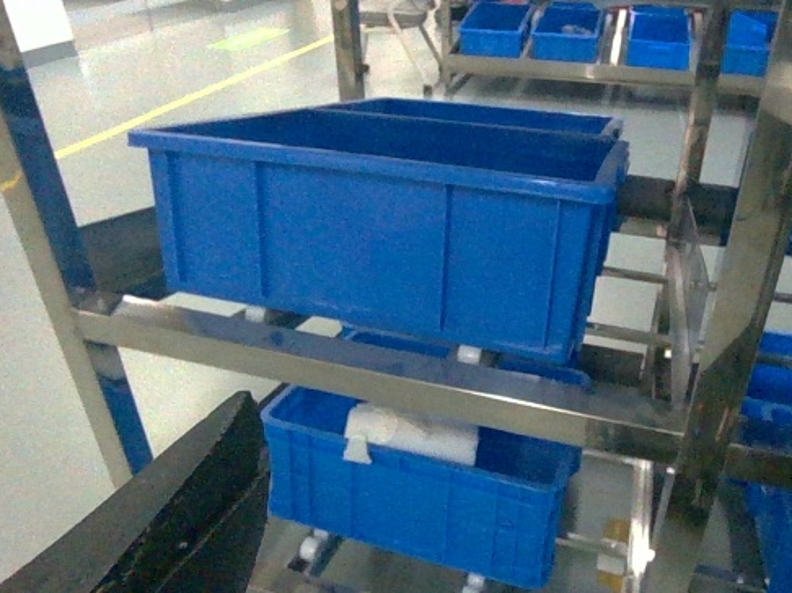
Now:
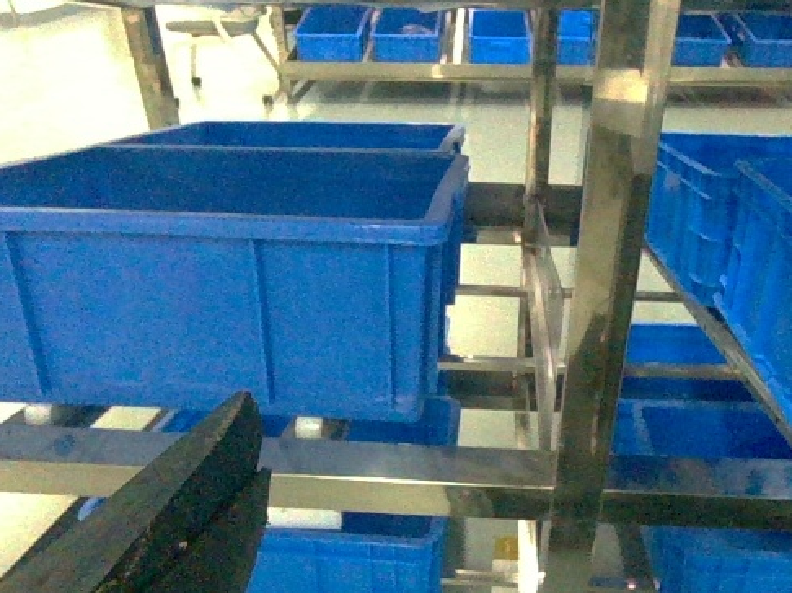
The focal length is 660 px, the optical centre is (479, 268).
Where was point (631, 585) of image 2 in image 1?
[740, 580]
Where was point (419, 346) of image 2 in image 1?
[574, 295]
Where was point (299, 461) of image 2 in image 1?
[458, 380]
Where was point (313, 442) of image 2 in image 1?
[472, 367]
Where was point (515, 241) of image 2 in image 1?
[659, 235]
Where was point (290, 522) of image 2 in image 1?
[431, 450]
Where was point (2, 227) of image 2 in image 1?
[252, 157]
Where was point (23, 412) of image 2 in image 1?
[244, 312]
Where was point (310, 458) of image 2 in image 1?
[468, 379]
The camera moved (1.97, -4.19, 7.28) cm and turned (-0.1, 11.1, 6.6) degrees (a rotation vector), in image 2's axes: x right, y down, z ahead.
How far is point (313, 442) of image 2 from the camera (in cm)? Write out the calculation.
Match in image 1: (472, 367)
Lens distortion: small
Corrected for the turn = (472, 367) rotated by (0.1, -11.1, -6.6) degrees = (354, 375)
Shift in y = 375 - 442 = -67 px
Pixels from centre = 375 - 268 = 107 px
Depth = (focal length · move down - pixels from centre · move ahead) / shift = (660 · (-4.19) - 107 · 7.28) / (-67) = (-2765.4 - 778.96) / (-67) = -3544.36 / (-67) = 52.9 cm
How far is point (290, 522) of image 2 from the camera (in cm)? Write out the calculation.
Match in image 1: (431, 450)
Lens distortion: small
Corrected for the turn = (431, 450) rotated by (0.1, -11.1, -6.6) degrees = (322, 466)
Shift in y = 466 - 522 = -56 px
Pixels from centre = 466 - 268 = 198 px
Depth = (focal length · move down - pixels from centre · move ahead) / shift = (660 · (-4.19) - 198 · 7.28) / (-56) = (-2765.4 - 1441.44) / (-56) = -4206.84 / (-56) = 75.1 cm
